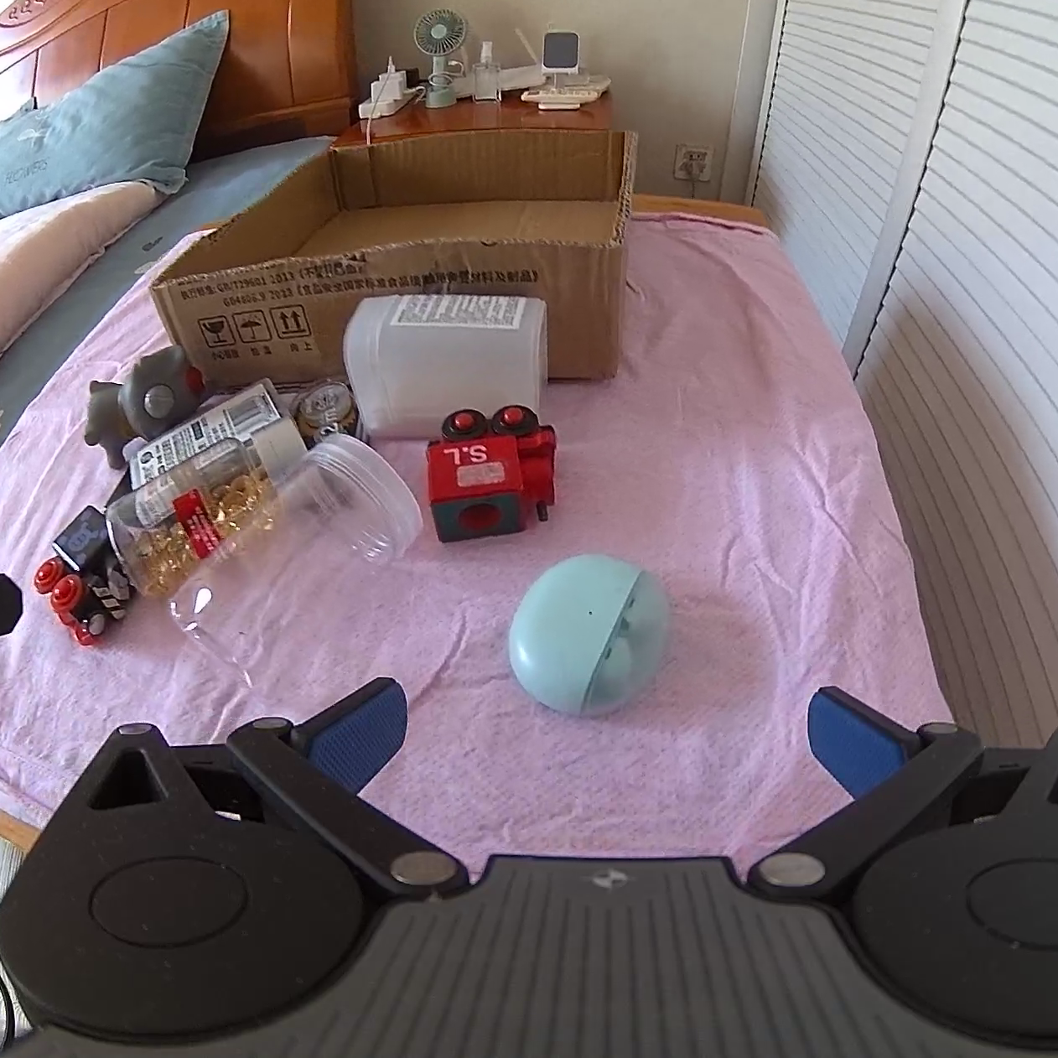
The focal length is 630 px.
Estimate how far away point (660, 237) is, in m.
0.431
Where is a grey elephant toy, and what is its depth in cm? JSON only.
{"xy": [162, 390], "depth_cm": 25.1}
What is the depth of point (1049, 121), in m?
0.295
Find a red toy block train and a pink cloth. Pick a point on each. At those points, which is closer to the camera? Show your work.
Red toy block train: pixel (493, 469), depth ≈ 23.5 cm
Pink cloth: pixel (725, 465), depth ≈ 27.9 cm
Compare the depths: 23.5 < 27.9
Answer: red toy block train
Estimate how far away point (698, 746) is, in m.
0.198
